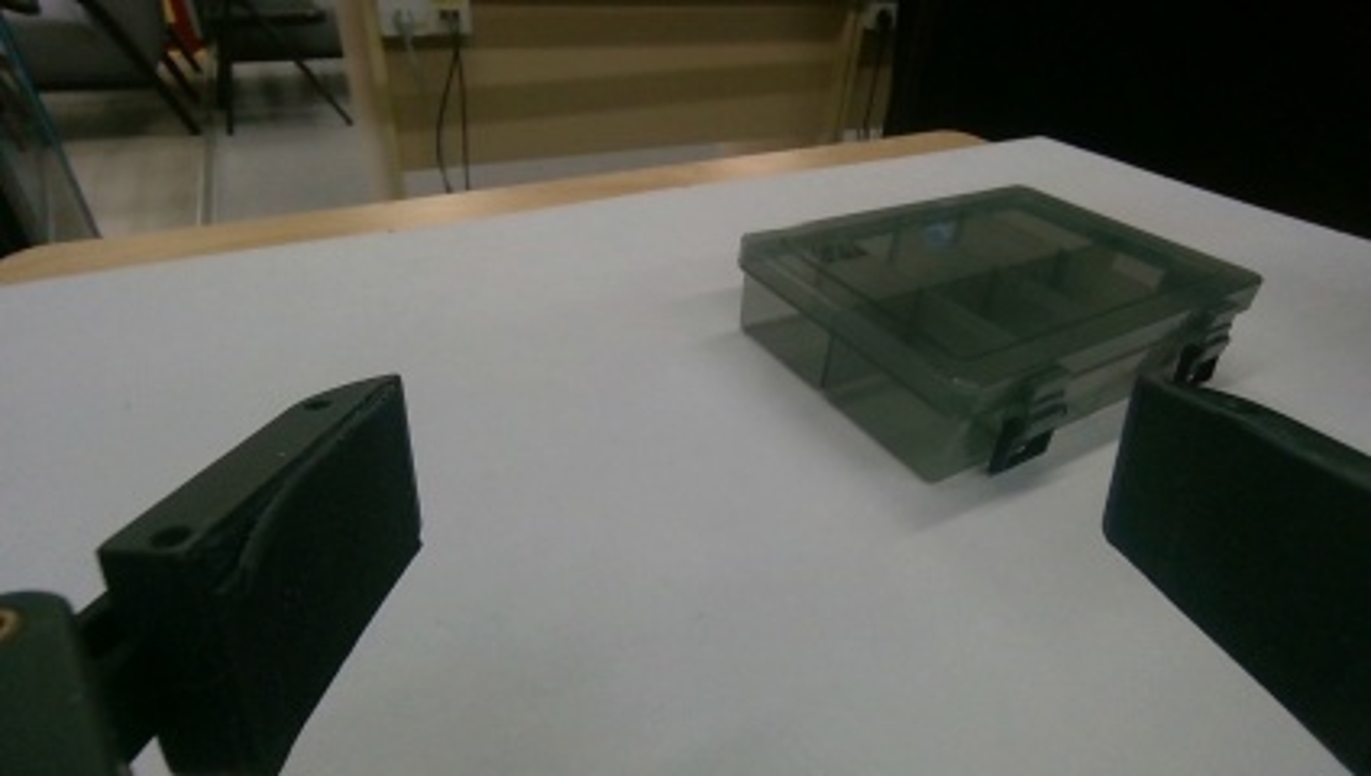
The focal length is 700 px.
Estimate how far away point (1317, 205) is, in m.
0.895
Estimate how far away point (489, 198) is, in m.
0.515
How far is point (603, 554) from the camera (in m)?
0.220
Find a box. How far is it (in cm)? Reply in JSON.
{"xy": [994, 318], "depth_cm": 28.5}
